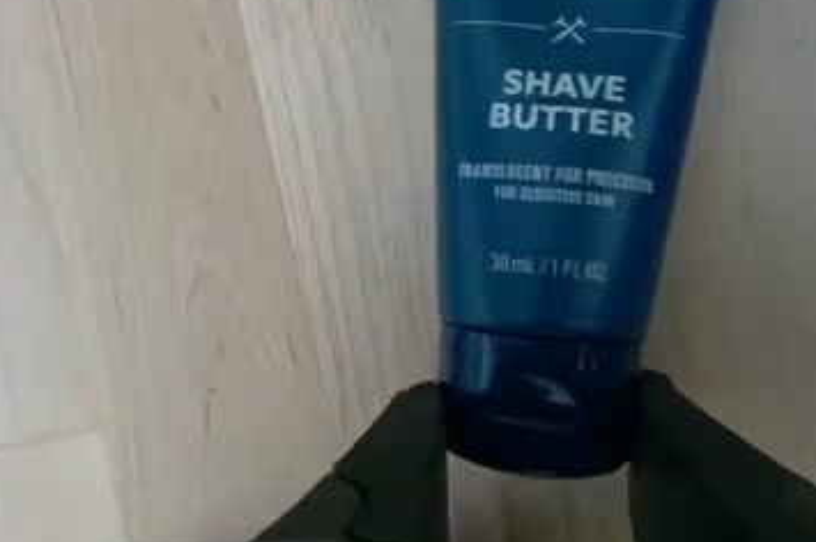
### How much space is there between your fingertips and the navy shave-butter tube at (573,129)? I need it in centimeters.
Looks like 4.3 centimeters.

